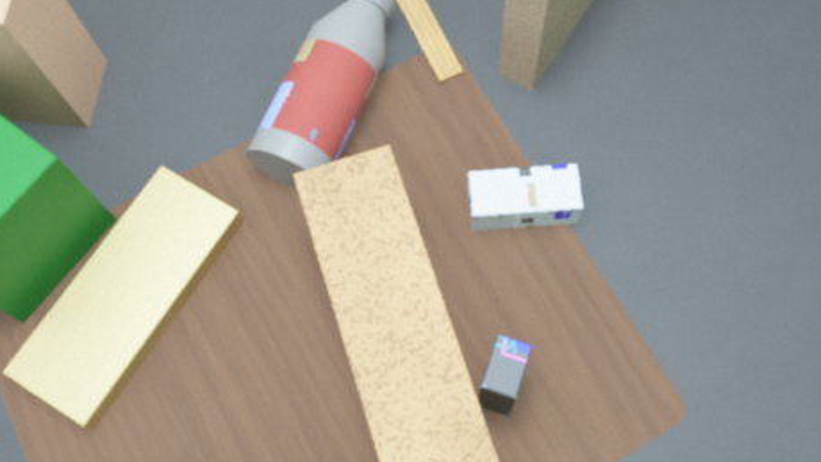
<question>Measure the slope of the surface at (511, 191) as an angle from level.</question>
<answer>0°</answer>
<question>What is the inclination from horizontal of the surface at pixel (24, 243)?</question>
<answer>90°</answer>
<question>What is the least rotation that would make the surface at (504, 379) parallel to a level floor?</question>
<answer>0°</answer>
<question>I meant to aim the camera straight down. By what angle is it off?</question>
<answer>18°</answer>
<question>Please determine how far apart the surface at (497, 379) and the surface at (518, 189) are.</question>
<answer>12 cm</answer>
